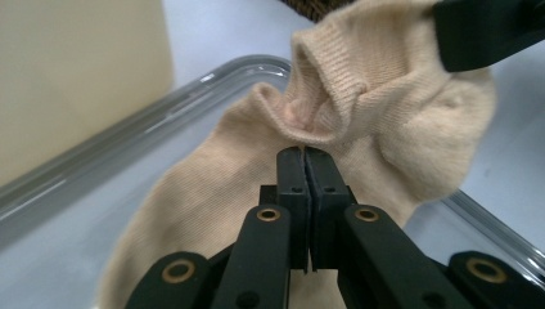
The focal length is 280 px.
shallower of the spot at pixel <381, 290> and the spot at pixel <321, 234>: spot at pixel <381, 290>
the spot at pixel <437, 32> z distance from camera (cm): 7.7
measured depth of the spot at pixel <160, 98> (cm): 14.4
